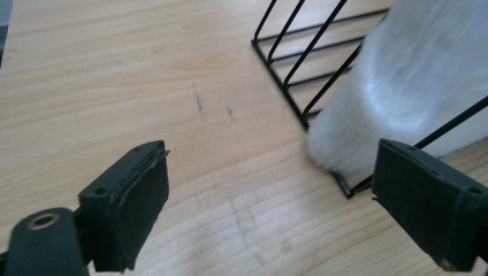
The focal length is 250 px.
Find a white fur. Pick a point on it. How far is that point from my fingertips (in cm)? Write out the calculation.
Where the fingertips would meet: at (265, 154), depth ~ 11.4 cm
White fur: at (416, 81), depth ~ 11.8 cm
Forward = object depth - fingertip depth = 11.8 - 11.4 = 0.4 cm
Right of the fingertips ~ 7.2 cm
Down from the fingertips ~ -3.5 cm
Straight-line distance = sqrt(forward**2 + right**2 + down**2) = sqrt(0.4**2 + 7.2**2 + (-3.5)**2) = 8.0 cm
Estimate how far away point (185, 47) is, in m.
0.231
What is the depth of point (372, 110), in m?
0.127
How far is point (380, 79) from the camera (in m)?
0.125
